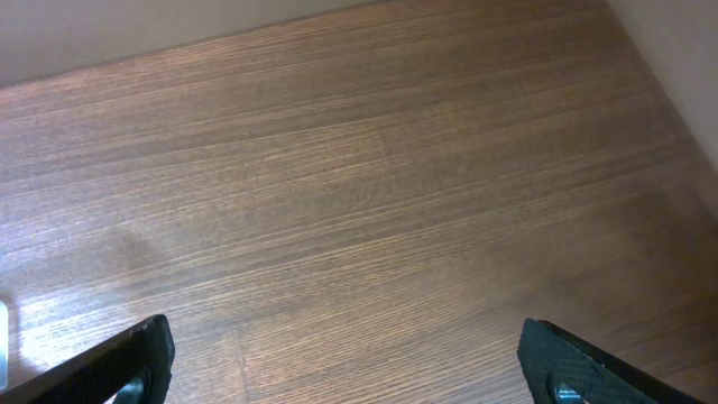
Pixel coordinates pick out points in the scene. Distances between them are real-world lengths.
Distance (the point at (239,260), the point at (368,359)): 5.4 inches.
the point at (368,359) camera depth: 11.6 inches.
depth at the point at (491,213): 13.5 inches.
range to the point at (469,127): 14.6 inches.
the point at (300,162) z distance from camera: 13.6 inches.
